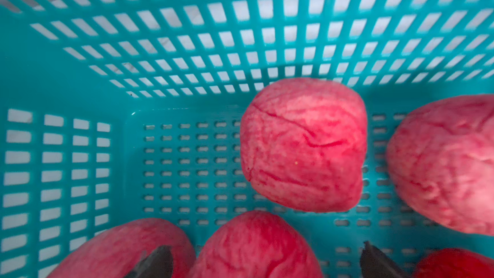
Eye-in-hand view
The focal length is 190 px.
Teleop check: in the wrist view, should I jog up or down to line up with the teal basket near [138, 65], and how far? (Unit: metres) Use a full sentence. In the wrist view, the vertical jog that puts the tool tip in line with the teal basket is 0.077 meters up.
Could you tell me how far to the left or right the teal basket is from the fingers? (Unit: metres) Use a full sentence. For the fingers to line up with the teal basket, the hand should shift 0.078 meters left.
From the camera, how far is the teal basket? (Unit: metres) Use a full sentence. In camera coordinates, the teal basket has a depth of 0.114 meters.
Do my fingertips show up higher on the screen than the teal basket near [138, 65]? No.
